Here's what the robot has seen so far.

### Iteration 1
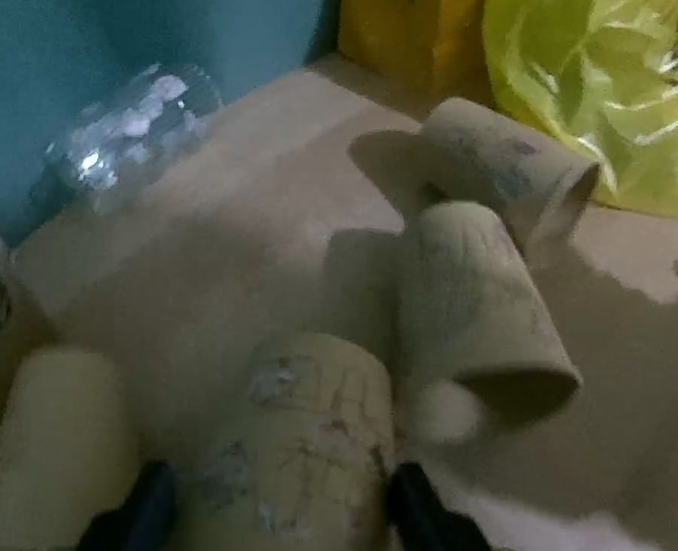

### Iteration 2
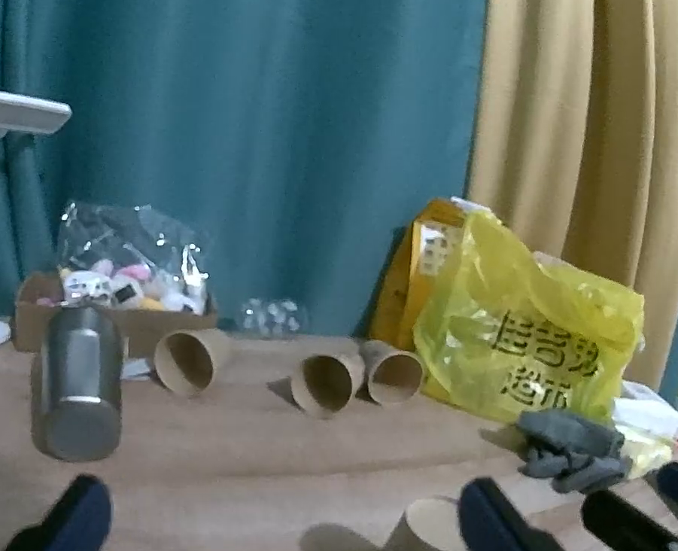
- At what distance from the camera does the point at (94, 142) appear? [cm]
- 53.4 centimeters
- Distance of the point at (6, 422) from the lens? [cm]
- 33.8 centimeters
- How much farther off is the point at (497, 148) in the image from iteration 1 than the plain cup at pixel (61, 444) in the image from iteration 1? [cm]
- 7.5 centimeters
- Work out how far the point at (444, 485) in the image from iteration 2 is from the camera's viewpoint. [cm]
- 41.2 centimeters
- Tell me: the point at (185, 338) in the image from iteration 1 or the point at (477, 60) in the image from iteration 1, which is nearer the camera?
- The point at (185, 338) in the image from iteration 1
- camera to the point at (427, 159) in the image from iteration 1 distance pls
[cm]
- 22.8 centimeters
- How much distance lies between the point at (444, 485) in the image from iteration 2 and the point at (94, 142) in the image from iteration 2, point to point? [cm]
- 58.4 centimeters
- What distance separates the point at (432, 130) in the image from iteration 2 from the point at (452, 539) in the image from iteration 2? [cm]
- 63.2 centimeters
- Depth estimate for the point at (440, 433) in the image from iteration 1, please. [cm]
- 17.6 centimeters
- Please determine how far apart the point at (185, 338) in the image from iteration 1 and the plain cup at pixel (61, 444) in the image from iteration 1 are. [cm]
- 8.0 centimeters
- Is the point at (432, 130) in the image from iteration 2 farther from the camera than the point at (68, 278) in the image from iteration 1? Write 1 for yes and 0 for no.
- 1
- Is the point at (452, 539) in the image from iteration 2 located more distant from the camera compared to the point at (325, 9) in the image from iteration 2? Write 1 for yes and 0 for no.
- 0
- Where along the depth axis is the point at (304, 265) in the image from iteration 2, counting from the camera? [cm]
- 71.2 centimeters
